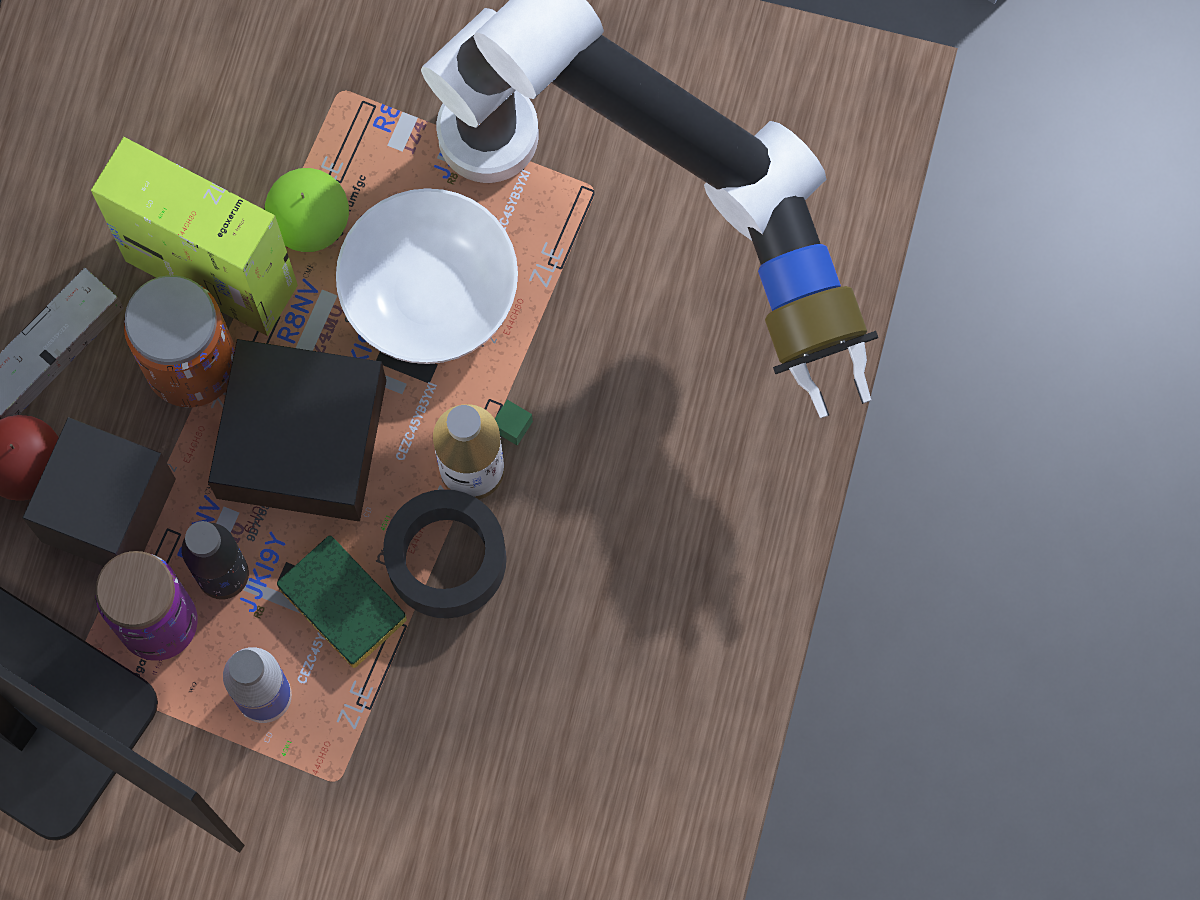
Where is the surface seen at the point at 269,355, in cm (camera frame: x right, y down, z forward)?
(-30.6, -8.7, 288.8)

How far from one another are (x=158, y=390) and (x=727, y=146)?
1.961 feet

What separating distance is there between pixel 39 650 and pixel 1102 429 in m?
1.327

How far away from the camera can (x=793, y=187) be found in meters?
2.743

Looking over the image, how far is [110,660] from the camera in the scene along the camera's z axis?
2874mm

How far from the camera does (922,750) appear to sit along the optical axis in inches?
137.93

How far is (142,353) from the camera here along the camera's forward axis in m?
2.803

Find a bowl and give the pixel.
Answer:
[426, 276]

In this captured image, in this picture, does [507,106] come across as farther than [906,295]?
No

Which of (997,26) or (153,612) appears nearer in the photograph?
(153,612)

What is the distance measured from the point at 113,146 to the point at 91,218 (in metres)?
0.075

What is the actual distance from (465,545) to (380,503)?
0.294 feet

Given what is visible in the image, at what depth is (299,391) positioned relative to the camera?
9.446 feet

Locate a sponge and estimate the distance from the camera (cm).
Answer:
(342, 601), 287.0 cm

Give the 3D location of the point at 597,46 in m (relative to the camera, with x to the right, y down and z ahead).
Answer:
(-0.002, -0.338, 2.610)

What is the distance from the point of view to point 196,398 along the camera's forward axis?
9.554 ft

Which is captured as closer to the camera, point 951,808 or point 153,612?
point 153,612

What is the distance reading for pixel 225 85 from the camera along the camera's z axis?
3.025 meters

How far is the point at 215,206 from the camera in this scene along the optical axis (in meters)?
2.775
